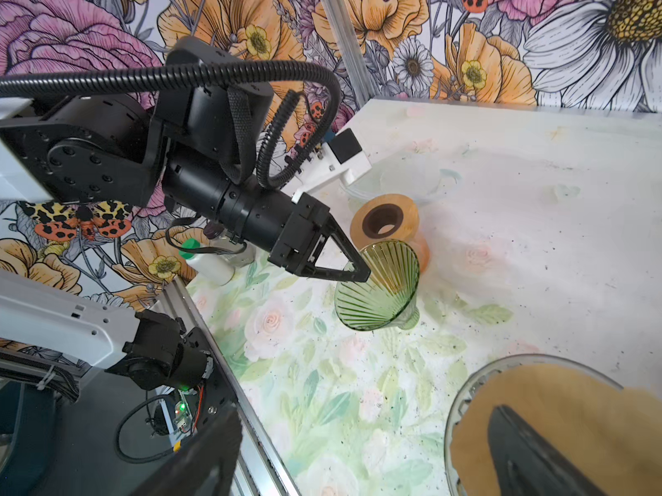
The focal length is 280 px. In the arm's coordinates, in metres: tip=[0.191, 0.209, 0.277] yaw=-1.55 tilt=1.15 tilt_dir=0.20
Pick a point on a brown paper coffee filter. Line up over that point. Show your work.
Brown paper coffee filter: at (602, 424)
Going straight down, the gripper lands at: (457, 466)
Offset right in the picture: about 0.096 m
Offset up in the picture: about 0.007 m
Picture right, in the arm's axes = (cos(yaw), sin(yaw)) = (cos(-1.55), sin(-1.55)) = (0.021, -1.000)
Picture up, in the arm's axes = (-sin(yaw), cos(yaw)) = (1.000, 0.021)
Move = offset right * picture right + offset up * picture up = 0.096 * (0.021, -1.000) + 0.007 * (1.000, 0.021) = (0.009, -0.096) m
Goal = tip + move = (0.191, 0.209) + (0.009, -0.096) = (0.200, 0.113) m
Distance to move = sqrt(0.009^2 + (-0.096)^2) = 0.096 m
Already lined up (within 0.02 m)? 0.096 >= 0.02, so no
